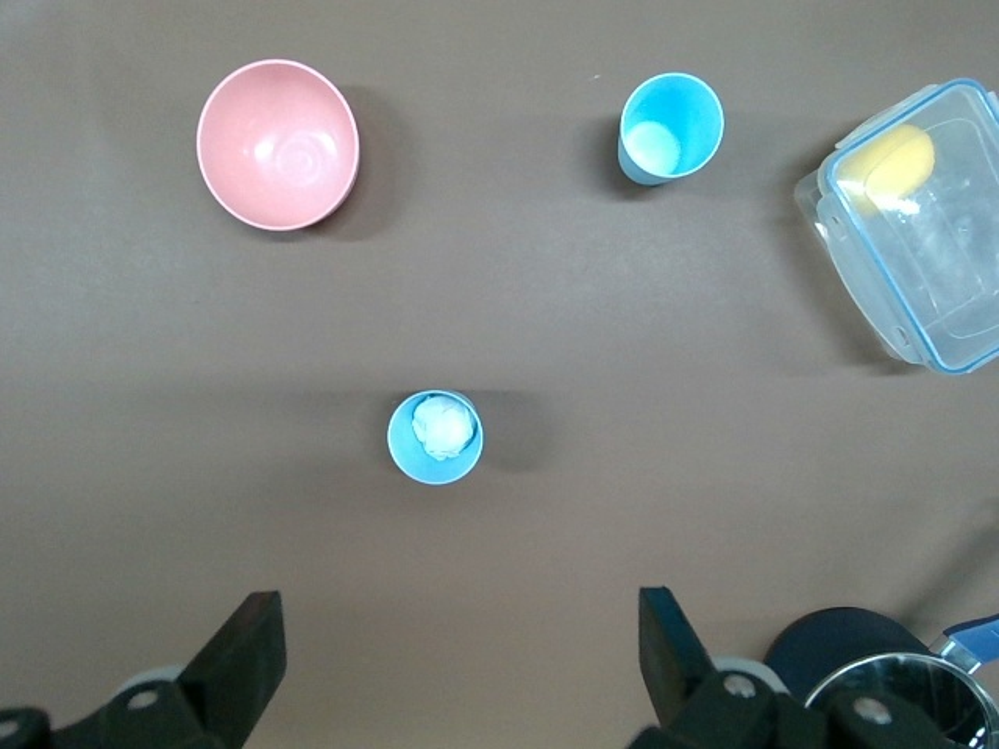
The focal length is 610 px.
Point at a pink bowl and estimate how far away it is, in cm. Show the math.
Pixel: (278, 144)
Endpoints: (277, 60), (277, 230)
Span in the image = 230 - 60 = 170 px
True span: about 13.3 cm
Depth = focal length * true span / span in the image = 610 * 13.3 / 170 = 47.7 cm
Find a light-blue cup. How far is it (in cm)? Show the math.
Pixel: (671, 117)
Endpoints: (671, 74), (671, 180)
Span in the image = 180 - 74 = 106 px
True span: about 8.8 cm
Depth = focal length * true span / span in the image = 610 * 8.8 / 106 = 50.6 cm
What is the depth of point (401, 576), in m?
0.578
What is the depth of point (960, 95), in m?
0.447
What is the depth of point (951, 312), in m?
0.473
